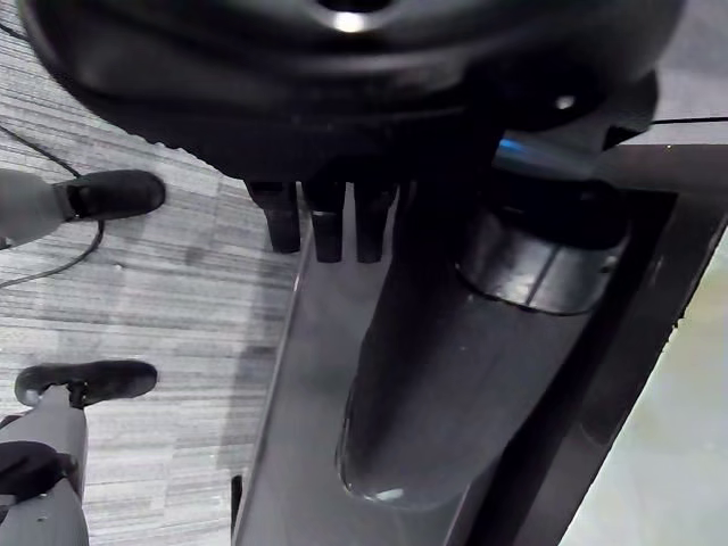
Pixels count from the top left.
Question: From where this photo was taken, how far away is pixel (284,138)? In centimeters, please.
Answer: 5.8 centimeters

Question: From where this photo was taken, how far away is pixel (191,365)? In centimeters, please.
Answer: 65.8 centimeters

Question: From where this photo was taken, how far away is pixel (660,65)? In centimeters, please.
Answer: 11.9 centimeters

